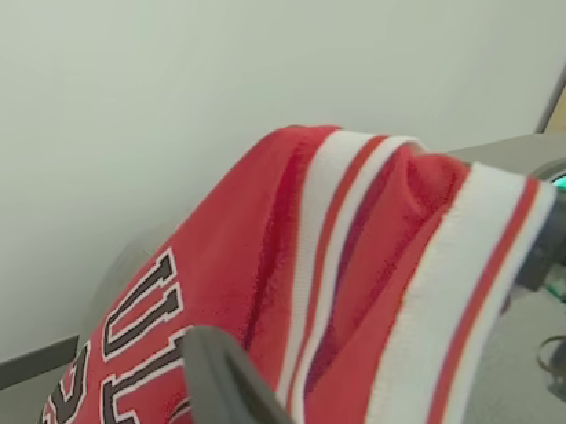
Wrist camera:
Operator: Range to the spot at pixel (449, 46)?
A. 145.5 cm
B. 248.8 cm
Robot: A.
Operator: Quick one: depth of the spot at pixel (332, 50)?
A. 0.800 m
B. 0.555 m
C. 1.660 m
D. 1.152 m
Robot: D.
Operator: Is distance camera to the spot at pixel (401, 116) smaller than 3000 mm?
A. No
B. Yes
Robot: B.
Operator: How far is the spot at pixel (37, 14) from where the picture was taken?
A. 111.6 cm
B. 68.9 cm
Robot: B.
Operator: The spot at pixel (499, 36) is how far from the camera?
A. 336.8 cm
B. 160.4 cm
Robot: B.
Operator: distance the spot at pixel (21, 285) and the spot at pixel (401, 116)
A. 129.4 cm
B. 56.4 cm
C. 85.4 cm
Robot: C.
